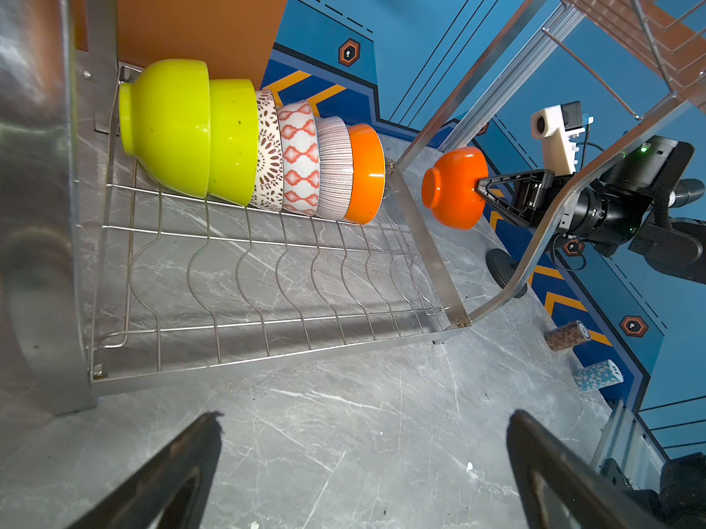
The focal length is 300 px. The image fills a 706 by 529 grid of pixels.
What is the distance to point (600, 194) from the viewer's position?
35.9 cm

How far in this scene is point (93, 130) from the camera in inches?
12.55

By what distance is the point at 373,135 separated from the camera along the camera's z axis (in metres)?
0.34

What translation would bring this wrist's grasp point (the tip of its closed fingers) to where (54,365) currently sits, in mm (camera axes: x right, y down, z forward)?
(-145, -4, 52)

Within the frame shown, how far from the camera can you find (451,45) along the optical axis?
2.002 feet

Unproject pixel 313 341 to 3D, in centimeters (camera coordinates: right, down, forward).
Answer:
(-4.2, 7.8, 32.6)

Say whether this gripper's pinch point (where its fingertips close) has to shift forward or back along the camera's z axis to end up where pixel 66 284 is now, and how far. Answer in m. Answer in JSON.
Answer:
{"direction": "forward", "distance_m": 0.023}

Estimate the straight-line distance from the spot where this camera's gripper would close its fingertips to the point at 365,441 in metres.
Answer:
0.23

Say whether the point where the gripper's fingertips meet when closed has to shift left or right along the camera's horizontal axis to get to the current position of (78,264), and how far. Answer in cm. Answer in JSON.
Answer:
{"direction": "left", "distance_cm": 11.0}

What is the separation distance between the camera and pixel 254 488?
0.774ft

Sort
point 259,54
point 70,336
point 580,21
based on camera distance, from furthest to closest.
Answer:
1. point 580,21
2. point 259,54
3. point 70,336

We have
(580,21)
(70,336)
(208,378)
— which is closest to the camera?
(70,336)

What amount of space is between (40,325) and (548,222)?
37.6 cm

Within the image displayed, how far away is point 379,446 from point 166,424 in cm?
19.3

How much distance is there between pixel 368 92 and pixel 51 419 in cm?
64.7

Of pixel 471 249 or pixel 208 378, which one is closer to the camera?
pixel 208 378

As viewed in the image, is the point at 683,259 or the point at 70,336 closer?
the point at 70,336

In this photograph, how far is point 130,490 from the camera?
0.07 metres

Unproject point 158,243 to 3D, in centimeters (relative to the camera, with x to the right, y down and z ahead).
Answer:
(-18.6, -2.0, 29.5)

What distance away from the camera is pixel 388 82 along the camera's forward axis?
624 millimetres

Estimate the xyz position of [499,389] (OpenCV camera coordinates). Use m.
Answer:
(0.226, 0.179, 0.447)

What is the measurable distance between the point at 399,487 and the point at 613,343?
0.65 metres

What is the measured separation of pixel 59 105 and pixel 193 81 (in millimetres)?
173

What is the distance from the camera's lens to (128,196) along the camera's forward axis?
0.993ft

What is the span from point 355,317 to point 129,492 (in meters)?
0.31

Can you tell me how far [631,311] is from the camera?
0.62 metres
